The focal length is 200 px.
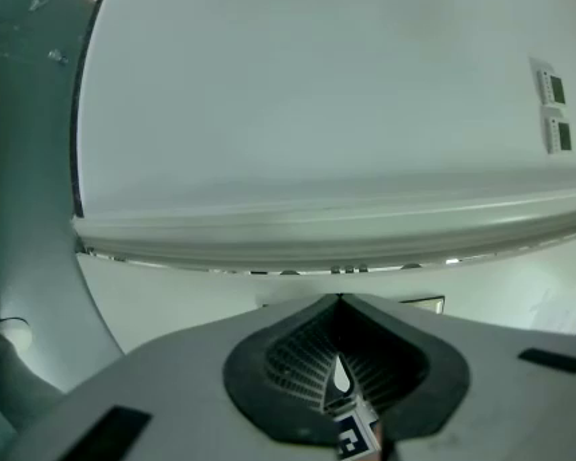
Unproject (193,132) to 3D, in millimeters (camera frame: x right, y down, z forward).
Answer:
(-197, -188, 371)

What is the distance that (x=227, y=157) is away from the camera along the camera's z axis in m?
0.36

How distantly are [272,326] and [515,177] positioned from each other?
46.0 cm

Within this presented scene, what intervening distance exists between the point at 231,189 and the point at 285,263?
170mm

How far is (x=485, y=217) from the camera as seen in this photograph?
245mm

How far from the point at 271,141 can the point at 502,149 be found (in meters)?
0.43

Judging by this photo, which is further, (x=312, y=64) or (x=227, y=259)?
(x=227, y=259)

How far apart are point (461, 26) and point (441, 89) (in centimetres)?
15.6

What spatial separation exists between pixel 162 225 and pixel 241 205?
8.19 inches

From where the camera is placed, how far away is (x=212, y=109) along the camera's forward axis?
34.7 centimetres

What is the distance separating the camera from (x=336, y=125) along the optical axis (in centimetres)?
29.3

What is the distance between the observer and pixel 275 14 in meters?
0.26

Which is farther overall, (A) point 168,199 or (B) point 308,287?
(A) point 168,199

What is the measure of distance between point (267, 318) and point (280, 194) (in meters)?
0.28

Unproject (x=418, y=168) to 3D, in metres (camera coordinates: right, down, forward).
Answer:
(0.213, -0.099, 0.275)

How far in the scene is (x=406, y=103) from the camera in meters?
0.25

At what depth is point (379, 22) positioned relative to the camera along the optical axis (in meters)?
0.21

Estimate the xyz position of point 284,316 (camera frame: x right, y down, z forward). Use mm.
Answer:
(-2, 39, 91)

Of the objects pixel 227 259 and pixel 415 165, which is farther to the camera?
pixel 227 259

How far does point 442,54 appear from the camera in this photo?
19.8cm

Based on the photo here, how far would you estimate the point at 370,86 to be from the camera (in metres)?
0.26
